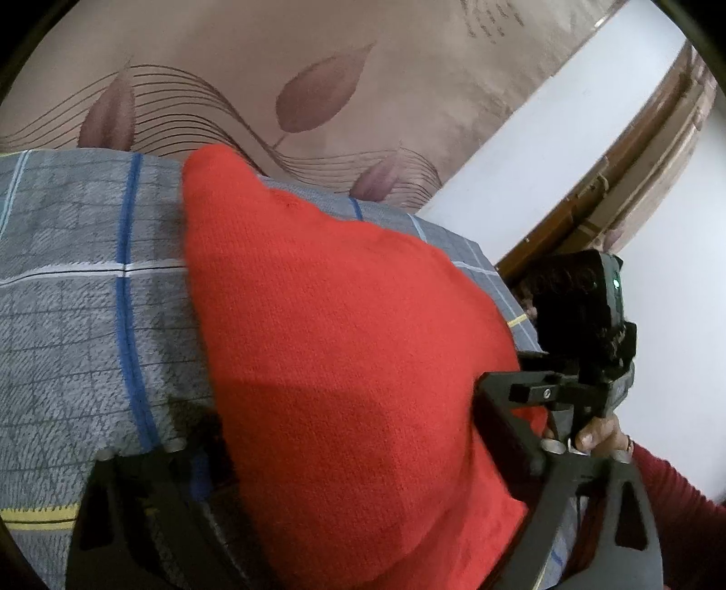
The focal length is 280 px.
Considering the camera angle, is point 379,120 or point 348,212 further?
point 348,212

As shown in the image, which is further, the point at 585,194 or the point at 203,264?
the point at 585,194

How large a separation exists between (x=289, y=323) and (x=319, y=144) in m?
0.198

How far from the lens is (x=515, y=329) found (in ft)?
1.326

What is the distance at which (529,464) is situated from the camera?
0.058 m

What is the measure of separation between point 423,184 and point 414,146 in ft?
0.236

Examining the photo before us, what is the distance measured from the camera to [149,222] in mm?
120

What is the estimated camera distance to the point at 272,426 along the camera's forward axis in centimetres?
6.8

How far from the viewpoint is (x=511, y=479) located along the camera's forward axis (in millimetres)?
64

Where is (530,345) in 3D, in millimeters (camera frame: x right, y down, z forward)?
(278, 65, 406)

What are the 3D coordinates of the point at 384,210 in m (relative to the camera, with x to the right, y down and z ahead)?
(0.024, -0.109, 0.308)

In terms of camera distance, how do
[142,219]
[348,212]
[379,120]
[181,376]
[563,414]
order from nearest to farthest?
[181,376]
[142,219]
[563,414]
[379,120]
[348,212]

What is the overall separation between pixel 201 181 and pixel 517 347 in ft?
1.348

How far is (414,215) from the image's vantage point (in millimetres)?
381

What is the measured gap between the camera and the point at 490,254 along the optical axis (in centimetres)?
65.7

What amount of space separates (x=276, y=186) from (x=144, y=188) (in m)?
0.113

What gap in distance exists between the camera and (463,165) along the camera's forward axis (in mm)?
325
